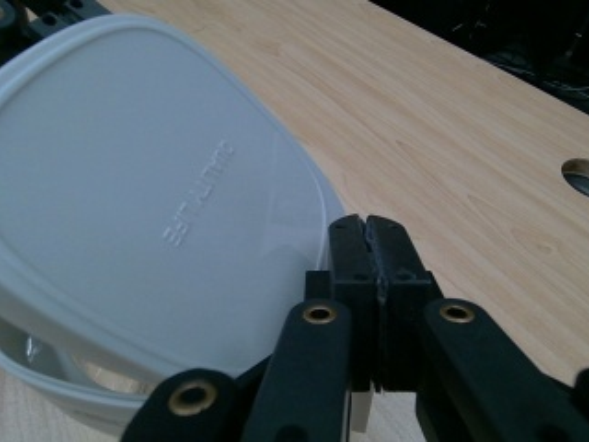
- Work out how far the lid located at x=124, y=185 is from the camera's viewpoint. [millimeters] A rough figure will do.
- 83 mm
- Compute the depth of the spot at pixel x=350, y=87 in camera coordinates. [millimeters] A rough figure will do.
- 380 mm
- Find the real distance, not the image one, between the lid located at x=124, y=185 and the spot at pixel x=205, y=181. [millimeters] A rough figure will do.
- 19 mm
- Which of the spot at pixel x=275, y=109 and the spot at pixel x=380, y=286 is at the greater distance from the camera?
- the spot at pixel x=275, y=109
- Could you estimate how far the spot at pixel x=205, y=181 is from the camera? [millimeters] A rough figure will do.
- 96 mm
